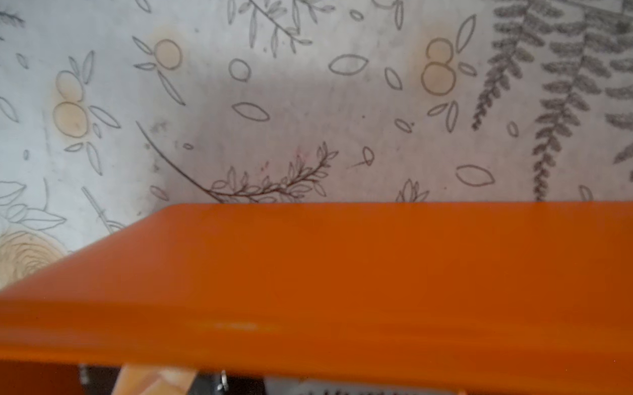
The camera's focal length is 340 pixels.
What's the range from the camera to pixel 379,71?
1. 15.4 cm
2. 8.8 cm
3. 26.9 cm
2. 8.8 cm
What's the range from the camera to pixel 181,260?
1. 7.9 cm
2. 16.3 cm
1. 7.9 cm
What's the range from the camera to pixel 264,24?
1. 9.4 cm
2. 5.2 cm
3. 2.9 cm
1. 9.4 cm
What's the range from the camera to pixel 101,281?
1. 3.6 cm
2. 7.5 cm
2. 7.5 cm
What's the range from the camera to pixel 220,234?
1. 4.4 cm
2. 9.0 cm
2. 9.0 cm
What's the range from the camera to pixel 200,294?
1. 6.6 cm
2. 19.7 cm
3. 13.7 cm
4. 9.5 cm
1. 6.6 cm
